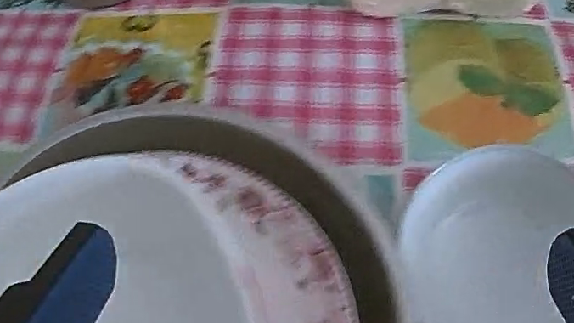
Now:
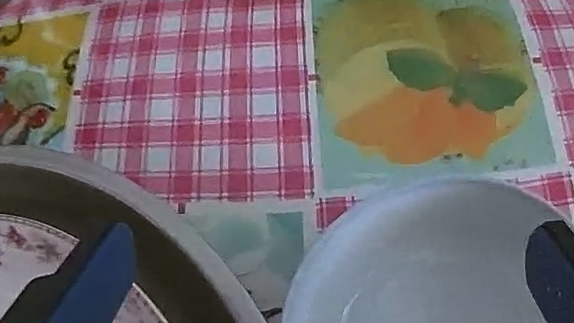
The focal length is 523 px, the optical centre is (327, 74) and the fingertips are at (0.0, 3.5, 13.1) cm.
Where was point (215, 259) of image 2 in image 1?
[352, 190]
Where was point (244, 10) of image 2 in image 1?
[349, 25]
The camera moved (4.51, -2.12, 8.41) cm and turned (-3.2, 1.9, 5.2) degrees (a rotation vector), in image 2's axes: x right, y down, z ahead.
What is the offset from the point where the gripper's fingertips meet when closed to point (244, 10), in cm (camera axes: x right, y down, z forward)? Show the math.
Match in image 1: (349, 25)
Lens distortion: small
Corrected for the turn = (349, 25) rotated by (3.2, -1.9, -5.2) degrees = (326, -6)
Shift in x = 326 − 244 = 82 px
Pixels from centre = 326 − 327 = -1 px
Depth = (focal length × move right − pixels from centre × move ahead) ÷ shift = (523 × 4.51 − (-1) × 8.41) ÷ 82 = (2358.73 − (-8.41)) ÷ 82 = 2367.14 ÷ 82 = 28.9 cm
Right of the camera = (x − centre x) × depth ÷ focal length = (244 − 327) × 28.9 ÷ 523 = -4.6 cm
Down from the camera = (y − centre y) × depth ÷ focal length = (10 − 74) × 28.9 ÷ 523 = -3.5 cm
From the fingertips = (right, down, depth) − fingertips = (-4.6, -3.5, 28.9) − (0.0, 3.5, 13.1) = (-4.6, -7.0, 15.8) cm
Between the fingers? no
